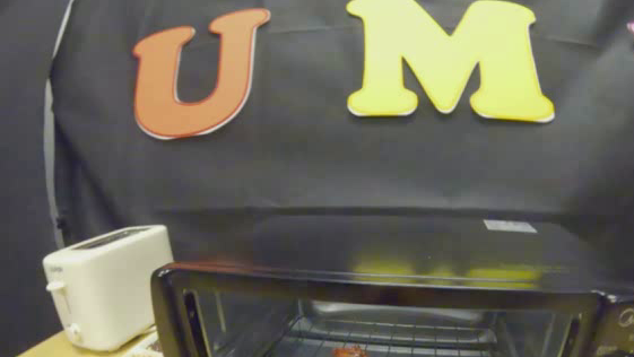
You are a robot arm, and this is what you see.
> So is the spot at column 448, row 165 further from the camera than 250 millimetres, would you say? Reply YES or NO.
YES
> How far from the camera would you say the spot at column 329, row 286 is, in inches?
approximately 8 inches
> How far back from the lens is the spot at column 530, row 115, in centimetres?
approximately 53 centimetres
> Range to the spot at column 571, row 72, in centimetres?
approximately 50 centimetres
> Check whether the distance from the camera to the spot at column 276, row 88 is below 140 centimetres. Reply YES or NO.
YES
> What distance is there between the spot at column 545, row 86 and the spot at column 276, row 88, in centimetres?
approximately 47 centimetres
